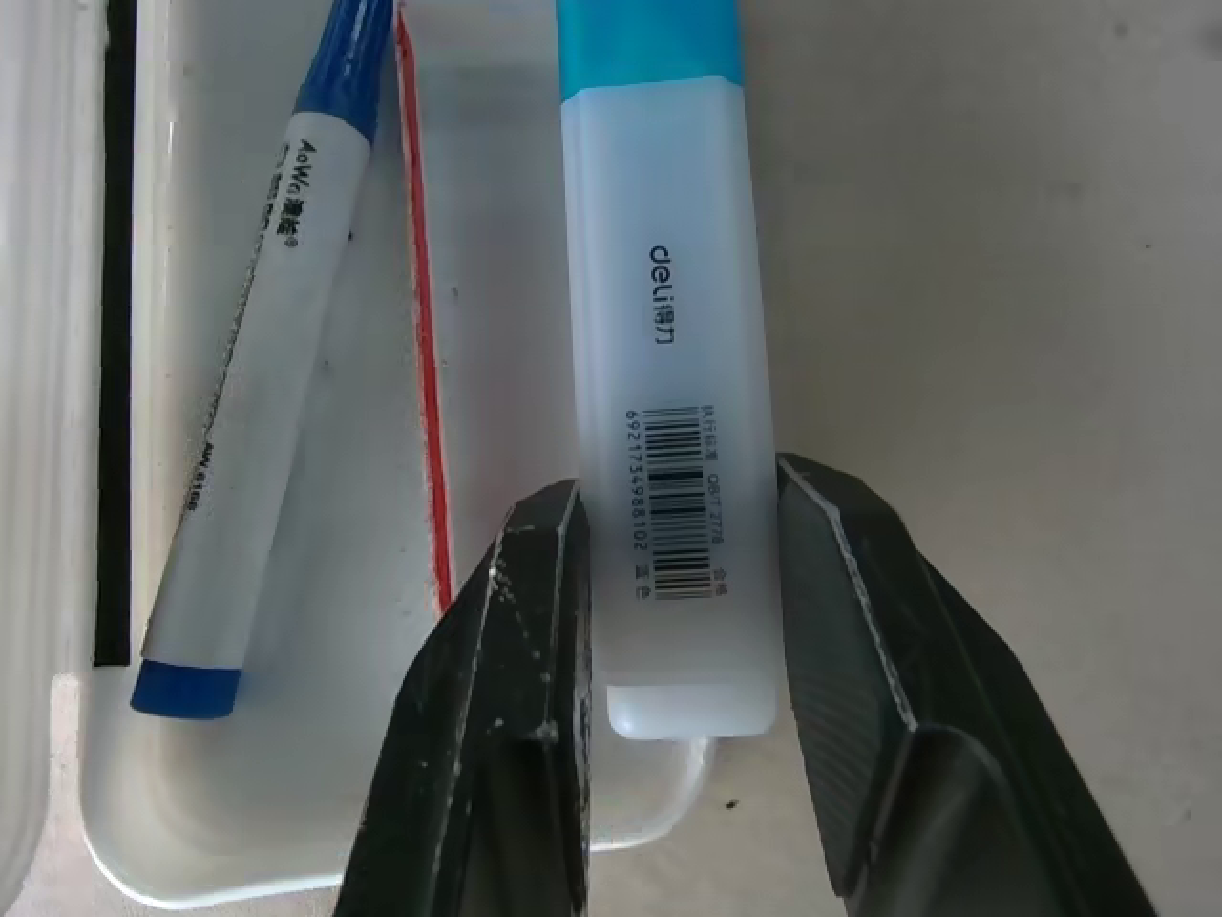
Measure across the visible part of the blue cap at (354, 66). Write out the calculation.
Actual span ≈ 1.1 cm
Opposite edges: (314, 60), (378, 71)
Span in the image = √((378 − 314)² + (71 − 60)²) = 65 px
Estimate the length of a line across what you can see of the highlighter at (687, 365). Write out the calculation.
Actual span ≈ 2.5 cm
Opposite edges: (575, 372), (766, 361)
Span in the image = √((766 − 575)² + (372 − 361)²) = 191 px
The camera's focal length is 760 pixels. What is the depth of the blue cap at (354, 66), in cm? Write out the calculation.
Distance = focal length × actual span ÷ span in the image = 760 × 1.1 ÷ 65 = 12.9 cm
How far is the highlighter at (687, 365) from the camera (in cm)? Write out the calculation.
Distance = focal length × actual span ÷ span in the image = 760 × 2.5 ÷ 191 = 9.9 cm
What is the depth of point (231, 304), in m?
0.125
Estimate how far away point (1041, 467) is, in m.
0.127
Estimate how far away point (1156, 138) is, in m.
0.142
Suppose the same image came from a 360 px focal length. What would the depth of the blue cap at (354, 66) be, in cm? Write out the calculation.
Distance = focal length × actual span ÷ span in the image = 360 × 1.1 ÷ 65 = 6.1 cm
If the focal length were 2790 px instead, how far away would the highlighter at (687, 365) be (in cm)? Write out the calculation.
Distance = focal length × actual span ÷ span in the image = 2790 × 2.5 ÷ 191 = 36.5 cm
